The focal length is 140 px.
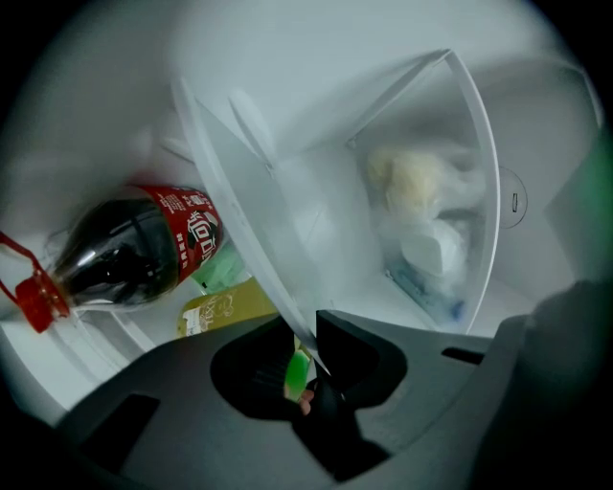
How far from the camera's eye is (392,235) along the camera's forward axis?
0.31m

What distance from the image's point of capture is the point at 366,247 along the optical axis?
1.251 ft

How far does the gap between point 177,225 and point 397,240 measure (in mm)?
369

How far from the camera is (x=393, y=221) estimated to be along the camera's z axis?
0.916 ft

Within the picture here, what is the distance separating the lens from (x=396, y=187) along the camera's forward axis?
0.23m

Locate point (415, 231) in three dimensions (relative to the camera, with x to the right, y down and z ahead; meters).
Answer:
(0.195, -0.024, 0.222)

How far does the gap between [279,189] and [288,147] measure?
0.10 meters

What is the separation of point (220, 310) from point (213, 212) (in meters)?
0.11

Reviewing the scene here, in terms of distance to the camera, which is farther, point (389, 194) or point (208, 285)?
point (389, 194)

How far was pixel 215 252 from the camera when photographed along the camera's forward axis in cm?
16.7

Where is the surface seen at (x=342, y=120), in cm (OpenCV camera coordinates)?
(5.3, -18.1, 16.9)

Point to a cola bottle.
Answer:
(135, 254)

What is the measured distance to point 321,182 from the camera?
0.31 m

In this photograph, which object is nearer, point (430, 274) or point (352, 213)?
point (430, 274)

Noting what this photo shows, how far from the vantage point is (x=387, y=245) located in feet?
1.14

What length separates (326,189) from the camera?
317 millimetres

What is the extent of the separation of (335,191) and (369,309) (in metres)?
0.31

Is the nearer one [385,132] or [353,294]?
[385,132]
